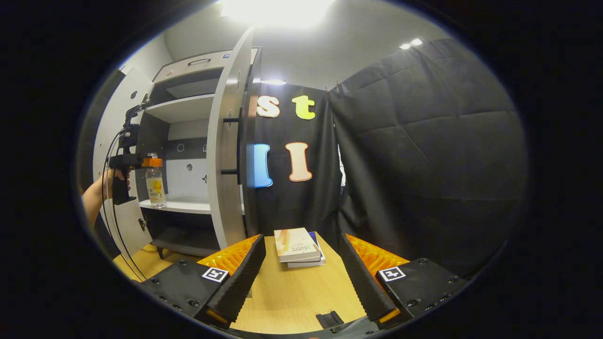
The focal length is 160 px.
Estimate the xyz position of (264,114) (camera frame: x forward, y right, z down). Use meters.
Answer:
(0.940, -0.252, -0.460)

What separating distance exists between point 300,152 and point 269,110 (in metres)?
0.409

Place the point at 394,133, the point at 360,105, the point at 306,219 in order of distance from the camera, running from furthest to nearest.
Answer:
the point at 306,219 → the point at 360,105 → the point at 394,133

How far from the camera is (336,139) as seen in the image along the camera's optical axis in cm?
110.0

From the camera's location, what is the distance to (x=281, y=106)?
1.008m

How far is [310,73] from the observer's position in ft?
3.821

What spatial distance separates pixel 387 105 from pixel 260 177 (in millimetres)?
866

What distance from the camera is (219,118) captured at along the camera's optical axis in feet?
0.637

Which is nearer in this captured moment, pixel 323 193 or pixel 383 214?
pixel 383 214

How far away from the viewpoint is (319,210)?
39.98 inches

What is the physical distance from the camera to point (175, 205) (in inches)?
16.33

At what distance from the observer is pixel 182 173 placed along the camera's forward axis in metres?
0.627

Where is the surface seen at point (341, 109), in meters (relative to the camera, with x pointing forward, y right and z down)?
(1.005, 0.301, -0.540)

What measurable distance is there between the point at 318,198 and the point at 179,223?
0.930m

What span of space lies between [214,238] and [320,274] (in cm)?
50.0

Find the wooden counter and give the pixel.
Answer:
[292,301]

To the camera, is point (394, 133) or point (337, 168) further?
point (337, 168)

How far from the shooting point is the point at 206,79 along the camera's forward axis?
47.8 centimetres
